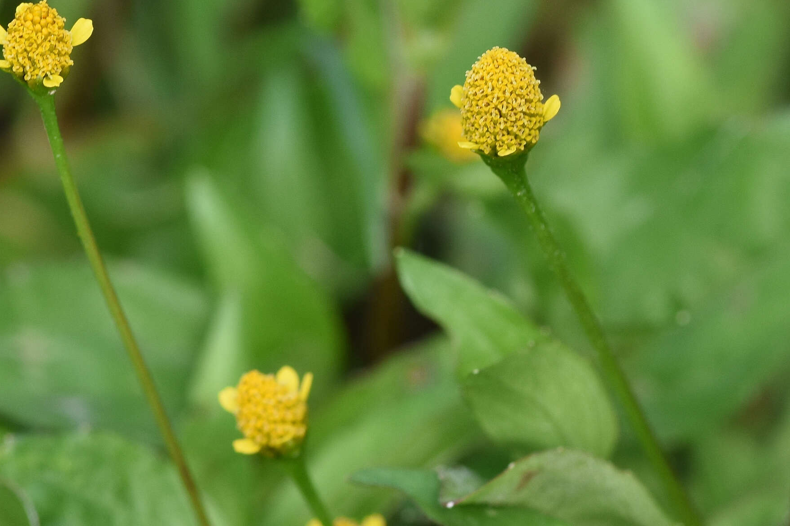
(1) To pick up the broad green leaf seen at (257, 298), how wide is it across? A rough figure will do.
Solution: Measured across, the broad green leaf seen at (257, 298) comes to 15 millimeters.
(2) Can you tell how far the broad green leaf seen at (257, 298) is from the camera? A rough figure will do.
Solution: The broad green leaf seen at (257, 298) sits 179 millimeters from the camera.
